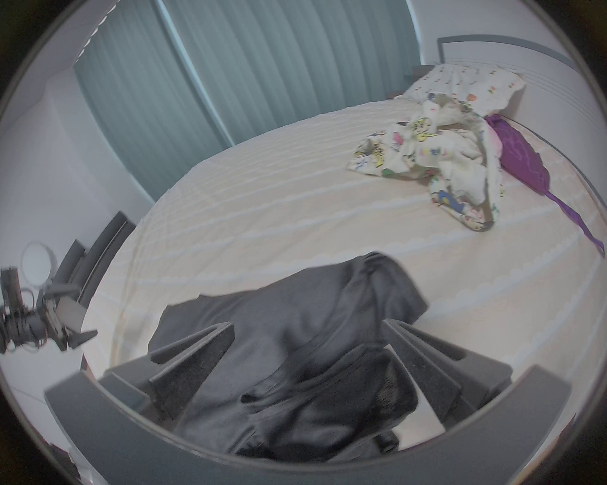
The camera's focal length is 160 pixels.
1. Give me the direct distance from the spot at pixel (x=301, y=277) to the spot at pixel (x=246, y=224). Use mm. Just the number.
179
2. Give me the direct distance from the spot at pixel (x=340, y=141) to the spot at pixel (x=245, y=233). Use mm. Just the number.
393
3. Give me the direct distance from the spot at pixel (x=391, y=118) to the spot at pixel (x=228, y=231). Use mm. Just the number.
705
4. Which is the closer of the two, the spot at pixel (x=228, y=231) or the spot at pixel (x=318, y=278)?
spot at pixel (x=318, y=278)
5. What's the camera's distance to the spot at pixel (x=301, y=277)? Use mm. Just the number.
170
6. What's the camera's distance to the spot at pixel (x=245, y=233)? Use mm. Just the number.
279
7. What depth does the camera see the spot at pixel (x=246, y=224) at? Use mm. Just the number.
297
